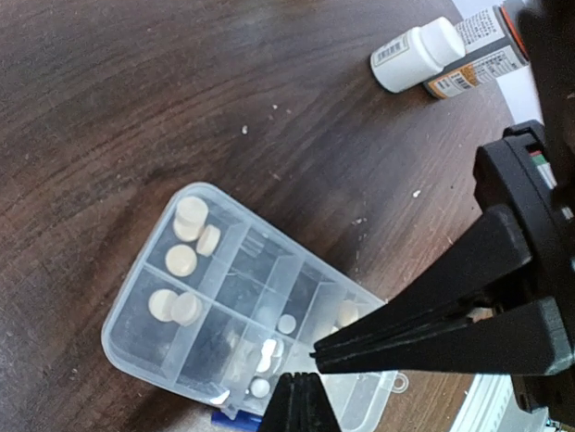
the spot at (x=173, y=417) z distance from camera	3.8 in
the spot at (x=294, y=422) range from camera	2.5 in
greater camera distance (the spot at (x=90, y=136), the spot at (x=343, y=90))	the spot at (x=343, y=90)
nearest pick (the spot at (x=518, y=151), the spot at (x=307, y=58))	the spot at (x=518, y=151)
estimated depth of the spot at (x=529, y=179)	2.9 in
Distance (the spot at (x=307, y=58), the spot at (x=529, y=179))	5.2 in
d(the spot at (x=518, y=151), the spot at (x=343, y=90))	4.5 in
